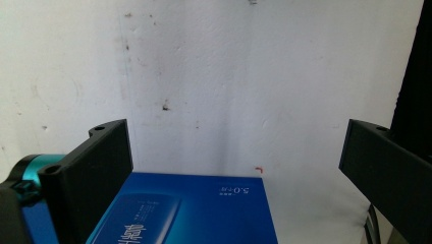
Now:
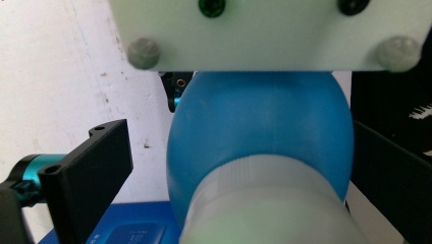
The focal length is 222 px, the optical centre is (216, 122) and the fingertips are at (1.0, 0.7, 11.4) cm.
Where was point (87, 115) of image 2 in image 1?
[101, 62]
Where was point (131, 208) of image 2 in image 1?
[138, 178]
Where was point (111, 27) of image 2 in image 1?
out of view
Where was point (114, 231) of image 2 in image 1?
[119, 200]
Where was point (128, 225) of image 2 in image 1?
[136, 194]
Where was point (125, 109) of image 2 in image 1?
[148, 61]
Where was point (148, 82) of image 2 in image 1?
[179, 32]
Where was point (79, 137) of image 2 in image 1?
[88, 89]
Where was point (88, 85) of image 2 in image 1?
[107, 26]
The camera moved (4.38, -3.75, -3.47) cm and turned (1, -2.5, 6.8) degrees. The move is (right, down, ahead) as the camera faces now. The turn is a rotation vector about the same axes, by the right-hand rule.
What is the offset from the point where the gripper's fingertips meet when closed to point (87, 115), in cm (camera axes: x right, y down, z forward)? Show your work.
Match in image 1: (101, 62)
Lens distortion: small
Without the rotation = (101, 62) rotated by (-1, 2.5, -6.8) degrees = (108, 80)
Parallax in y = 80 - 115 = -35 px
Pixels from centre = 80 - 122 = -42 px
Depth = (focal length * move down - pixels from centre * move ahead) / parallax = (222 * (-3.75) - (-42) * (-3.47)) / (-35) = (-832.5 - 145.74) / (-35) = -978.24 / (-35) = 27.9 cm
Right of the camera ≈ -16.4 cm
Down from the camera ≈ -0.9 cm
From the fingertips = (right, down, depth) - fingertips = (-16.4, -0.9, 27.9) - (1.0, 0.7, 11.4) = (-17.4, -1.6, 16.5) cm
Between the fingers? no
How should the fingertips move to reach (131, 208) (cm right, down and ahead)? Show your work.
Match in image 1: (138, 178)
Lens distortion: small
Without the rotation = (138, 178) rotated by (-1, 2.5, -6.8) degrees = (156, 190)
Parallax in x = 156 - 131 = 25 px
Pixels from centre = 156 - 216 = -60 px
Depth = (focal length * move right - pixels from centre * move ahead) / parallax = (222 * 4.38 - (-60) * (-3.47)) / 25 = (972.36 - 208.2) / 25 = 764.16 / 25 = 30.6 cm
Right of the camera ≈ -11.7 cm
Down from the camera ≈ 12.1 cm
From the fingertips = (right, down, depth) - fingertips = (-11.7, 12.1, 30.6) - (1.0, 0.7, 11.4) = (-12.7, 11.4, 19.2) cm
Between the fingers? no
